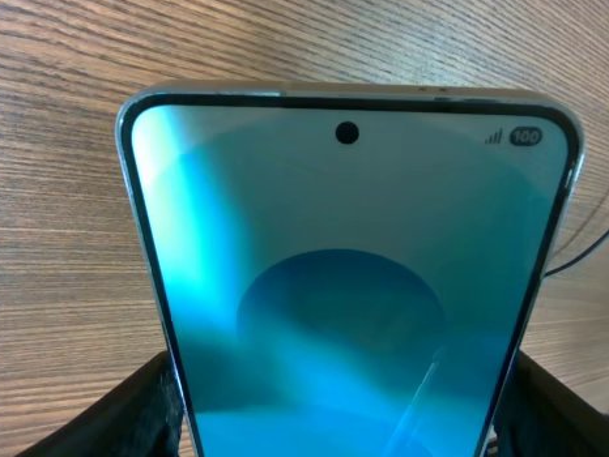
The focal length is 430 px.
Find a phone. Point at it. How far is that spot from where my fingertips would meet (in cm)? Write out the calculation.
Where the fingertips would meet: pixel (335, 373), depth ≈ 9.5 cm
Phone: pixel (348, 206), depth ≈ 6.6 cm
Forward = object depth − fingertip depth = 6.6 − 9.5 = -2.9 cm
Right of the fingertips ≈ 0.2 cm
Down from the fingertips ≈ -3.6 cm
Straight-line distance = √(forward² + right² + down²) = √((-2.9)² + 0.2² + (-3.6)²) = 4.6 cm
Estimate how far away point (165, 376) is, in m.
0.090
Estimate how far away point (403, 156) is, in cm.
6.2
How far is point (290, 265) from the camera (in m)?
0.071
